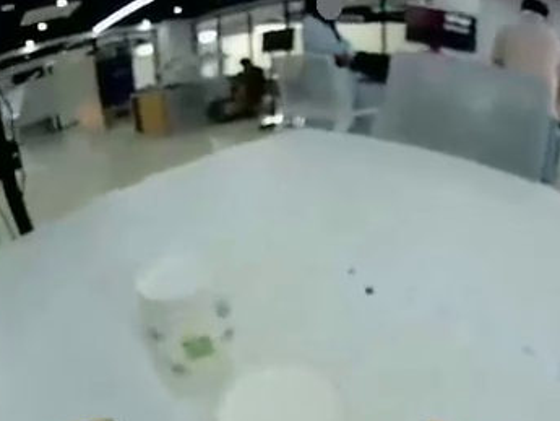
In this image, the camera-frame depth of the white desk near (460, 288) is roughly 0.30 metres.
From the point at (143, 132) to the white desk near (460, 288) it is 5.35 metres.
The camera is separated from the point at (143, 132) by 4.97 metres.
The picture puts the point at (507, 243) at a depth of 0.38 metres.
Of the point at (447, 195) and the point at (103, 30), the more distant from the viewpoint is the point at (103, 30).
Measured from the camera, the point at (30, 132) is 4.52 metres away.
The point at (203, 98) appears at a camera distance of 4.86 metres.
